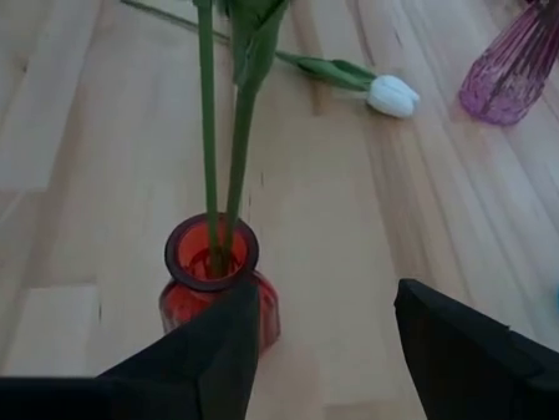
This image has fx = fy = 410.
Along the approach vector, what's the offset from the TCP to the pink vase at pixel (504,82)? [m]
0.287 m.
Camera-to-green stem at pixel (217,262) range? [m]
0.165 m.
Should you shift left or right to be lined up with the green stem at pixel (217,262)?
Left.
Should the hand be moved left or right to match up with the red vase at pixel (194,288)?
Left.
do i go right to grab the pink vase at pixel (504,82)? Write 1 for yes and 0 for no.
1
Along the tool's pointing axis, how far past the tip is the red vase at pixel (194,288)? [m]
0.043 m.
